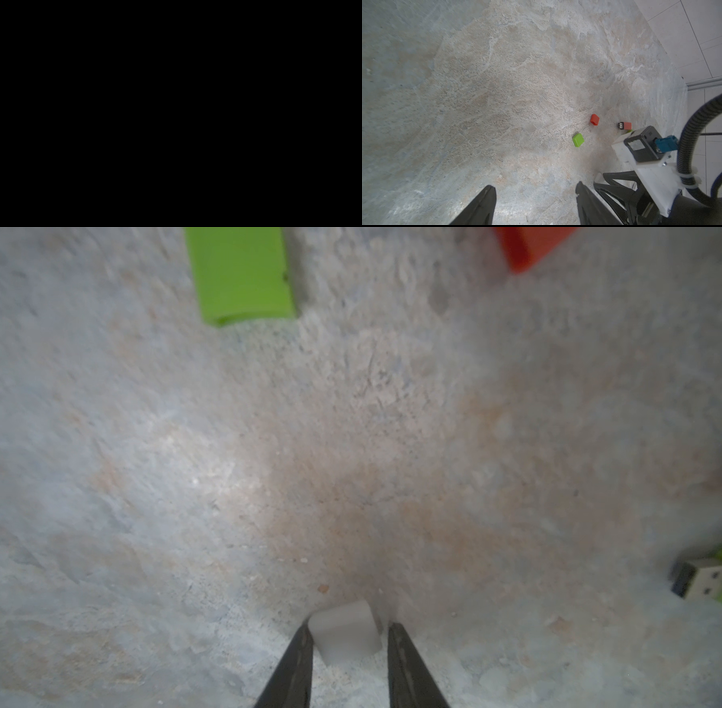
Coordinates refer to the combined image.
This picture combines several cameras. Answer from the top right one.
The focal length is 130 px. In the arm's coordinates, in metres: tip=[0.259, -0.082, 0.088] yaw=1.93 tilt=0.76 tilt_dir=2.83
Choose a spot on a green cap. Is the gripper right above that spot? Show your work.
Green cap: at (578, 139)
Where the gripper would land: (506, 166)
Gap right in the picture ≈ 0.121 m
Gap up in the picture ≈ 0.026 m
Picture right, in the arm's axes = (cos(yaw), sin(yaw)) = (cos(1.93), sin(1.93)) = (-0.352, 0.936)
Picture up, in the arm's axes = (-sin(yaw), cos(yaw)) = (-0.936, -0.352)
Move = gap right * picture right + gap up * picture up = 0.121 * (-0.352, 0.936) + 0.026 * (-0.936, -0.352) = (-0.067, 0.104) m
Target = tip + move = (0.259, -0.082) + (-0.067, 0.104) = (0.192, 0.022) m
Length of the move = sqrt((-0.067)^2 + 0.104^2) = 0.124 m
Lined up (within 0.02 m)? 0.124 >= 0.02, so no
